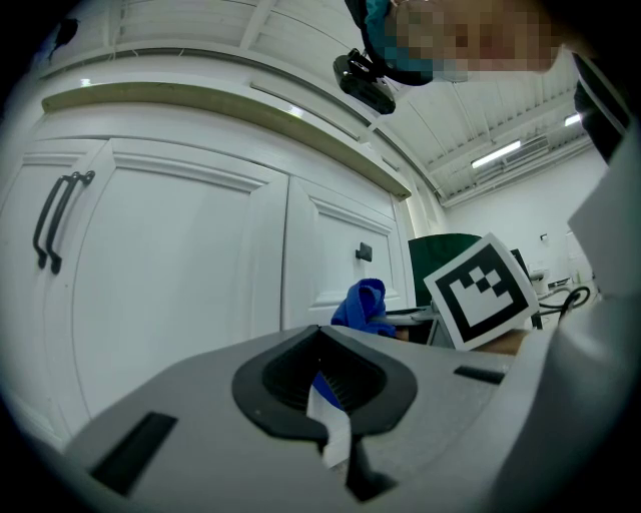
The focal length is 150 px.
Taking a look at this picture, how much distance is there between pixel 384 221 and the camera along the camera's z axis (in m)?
0.34

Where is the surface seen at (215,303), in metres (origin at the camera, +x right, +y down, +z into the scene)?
(-0.113, 0.052, 0.140)

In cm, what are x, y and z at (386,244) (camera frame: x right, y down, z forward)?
(14.9, -2.3, 32.8)

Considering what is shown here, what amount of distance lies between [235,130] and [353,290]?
29.9 centimetres

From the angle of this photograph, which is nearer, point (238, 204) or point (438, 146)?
point (238, 204)

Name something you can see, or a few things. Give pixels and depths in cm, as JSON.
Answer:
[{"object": "cloth", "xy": [365, 307], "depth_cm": 16.9}]

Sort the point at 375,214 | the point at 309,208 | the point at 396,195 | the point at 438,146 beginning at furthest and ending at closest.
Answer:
the point at 438,146 → the point at 396,195 → the point at 375,214 → the point at 309,208

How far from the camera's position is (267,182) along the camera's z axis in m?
0.20

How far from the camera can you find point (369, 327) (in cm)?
14.2

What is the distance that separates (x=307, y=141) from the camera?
0.831ft

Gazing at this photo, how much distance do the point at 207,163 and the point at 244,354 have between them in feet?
0.73

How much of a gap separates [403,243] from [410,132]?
301.0cm

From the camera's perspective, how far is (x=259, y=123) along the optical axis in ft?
0.68

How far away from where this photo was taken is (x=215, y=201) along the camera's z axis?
15.9 cm

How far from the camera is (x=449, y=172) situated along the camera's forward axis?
258.2 centimetres

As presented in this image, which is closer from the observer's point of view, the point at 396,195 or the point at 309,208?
the point at 309,208

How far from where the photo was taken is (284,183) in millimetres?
212
